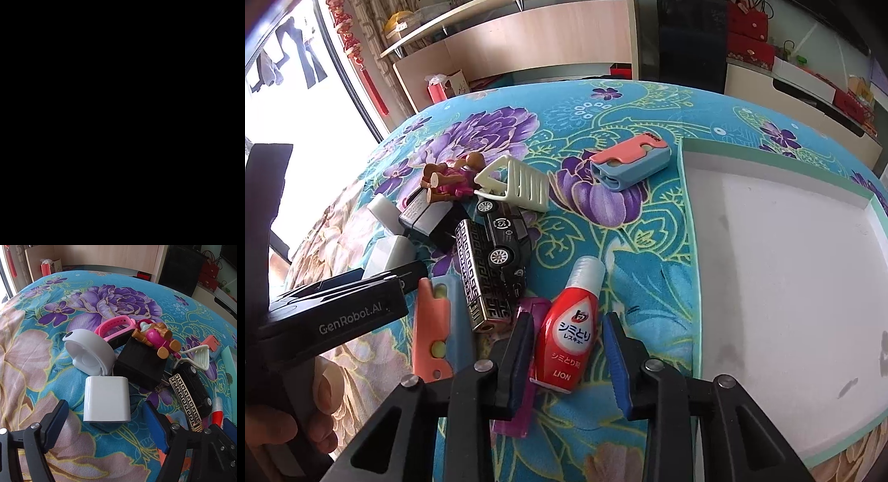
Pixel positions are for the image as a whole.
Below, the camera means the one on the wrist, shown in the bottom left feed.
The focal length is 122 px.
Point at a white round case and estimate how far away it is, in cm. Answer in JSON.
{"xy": [90, 352], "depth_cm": 10.5}
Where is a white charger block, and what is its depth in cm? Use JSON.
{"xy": [107, 399], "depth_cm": 10.2}
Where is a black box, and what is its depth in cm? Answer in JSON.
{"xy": [139, 364], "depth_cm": 11.9}
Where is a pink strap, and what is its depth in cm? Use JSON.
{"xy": [114, 326], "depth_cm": 17.4}
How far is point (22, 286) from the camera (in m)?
0.893
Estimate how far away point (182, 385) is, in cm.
11.3
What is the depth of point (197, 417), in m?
0.096
